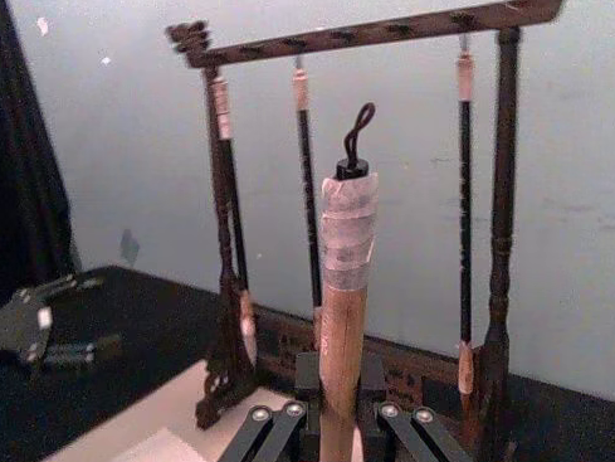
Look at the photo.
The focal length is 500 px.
<question>how far away is the handle at column 342, row 272 from the camera in this shot
I need it in mm.</question>
<answer>123</answer>
<question>Which one is closer to the lens, the surface at column 170, row 360 or the surface at column 115, row 307, in this image?</question>
<answer>surface at column 170, row 360</answer>
<question>How far is the surface at column 276, row 191 from me, looking through this camera? I need it in mm.</question>
<answer>652</answer>
<question>is the surface at column 598, row 97 closer than 800mm to the camera</question>
<answer>yes</answer>
